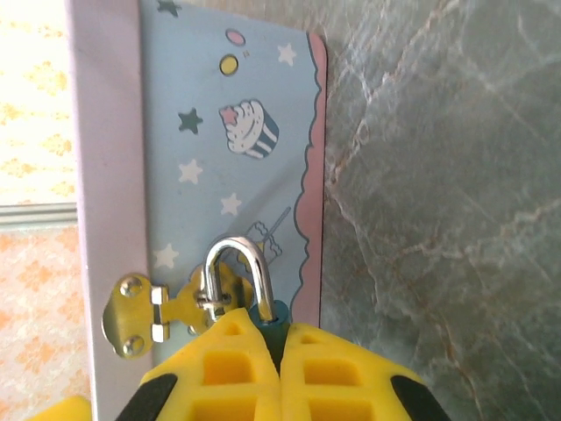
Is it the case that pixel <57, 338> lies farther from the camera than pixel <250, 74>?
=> Yes.
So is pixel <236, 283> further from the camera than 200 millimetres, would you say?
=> No.
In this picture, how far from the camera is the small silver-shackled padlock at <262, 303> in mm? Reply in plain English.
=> The camera is 86 millimetres from the small silver-shackled padlock at <262, 303>.
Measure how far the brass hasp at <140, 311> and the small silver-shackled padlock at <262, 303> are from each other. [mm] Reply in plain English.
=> ~33 millimetres
